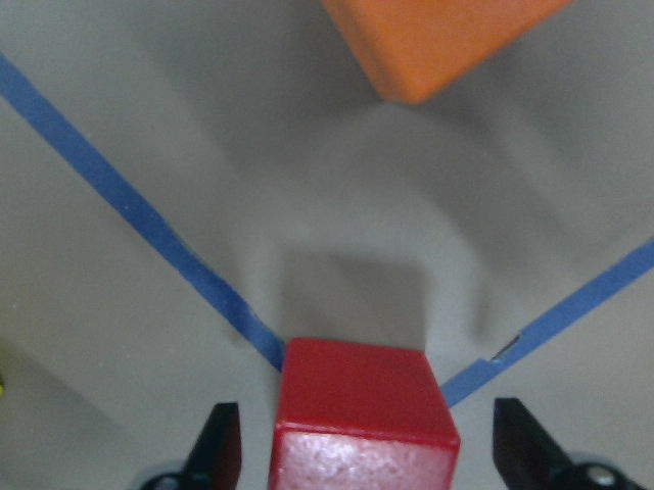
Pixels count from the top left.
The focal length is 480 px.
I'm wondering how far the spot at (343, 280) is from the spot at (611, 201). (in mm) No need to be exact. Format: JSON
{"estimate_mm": 91}

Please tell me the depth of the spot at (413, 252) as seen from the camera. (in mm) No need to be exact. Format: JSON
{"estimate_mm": 159}

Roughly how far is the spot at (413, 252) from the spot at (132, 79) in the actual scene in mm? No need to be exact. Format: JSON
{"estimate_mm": 104}

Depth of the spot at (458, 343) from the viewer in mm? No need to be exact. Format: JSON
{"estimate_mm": 169}

